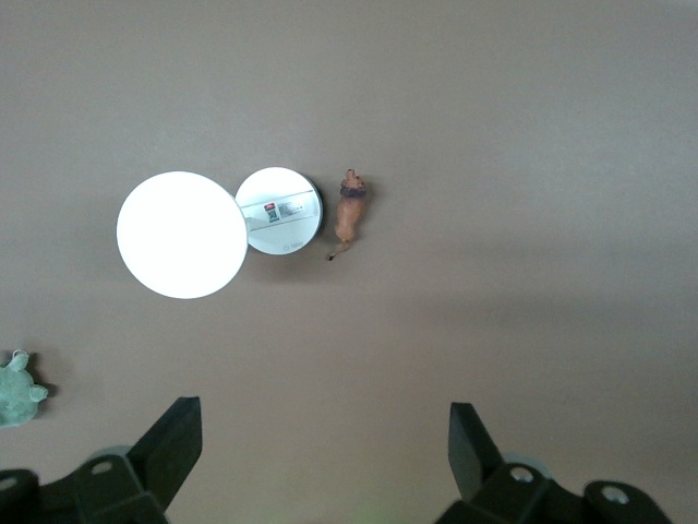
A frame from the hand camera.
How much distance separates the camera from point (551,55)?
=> 56.1 cm.
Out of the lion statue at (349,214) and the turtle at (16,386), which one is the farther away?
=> The turtle.
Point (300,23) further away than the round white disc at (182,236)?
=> Yep.
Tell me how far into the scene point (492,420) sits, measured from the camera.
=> 64.7 cm.
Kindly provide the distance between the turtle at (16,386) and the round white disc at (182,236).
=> 46.7 cm.
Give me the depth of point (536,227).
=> 59.9 cm.
